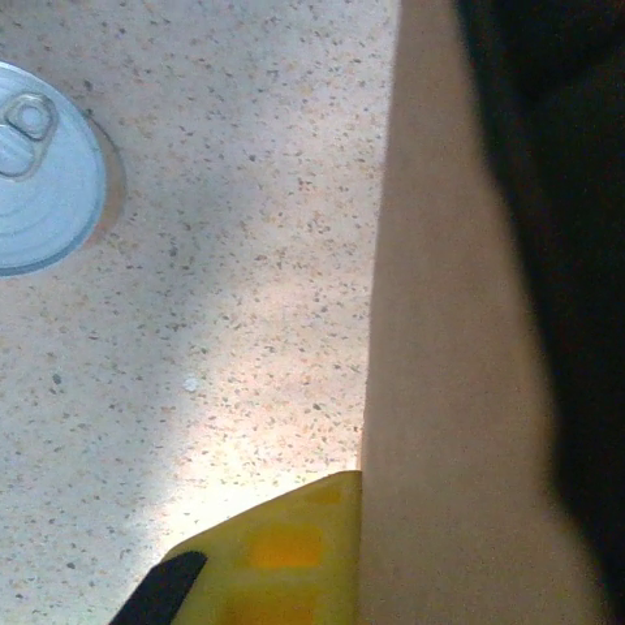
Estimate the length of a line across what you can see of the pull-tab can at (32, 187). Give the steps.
Actual span ≈ 6.9 cm
Endpoints: (32, 74), (32, 272)
Span in pixels = 272 − 74 = 198 px
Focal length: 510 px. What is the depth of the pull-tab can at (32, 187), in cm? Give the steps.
Distance from the camera = focal length × actual span ÷ span in pixels = 510 × 6.9 ÷ 198 = 17.8 cm
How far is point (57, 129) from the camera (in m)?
0.18
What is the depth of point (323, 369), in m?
0.30
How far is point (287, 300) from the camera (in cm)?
28.1
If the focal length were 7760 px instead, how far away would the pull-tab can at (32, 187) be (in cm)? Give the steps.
Distance from the camera = focal length × actual span ÷ span in pixels = 7760 × 6.9 ÷ 198 = 270.4 cm
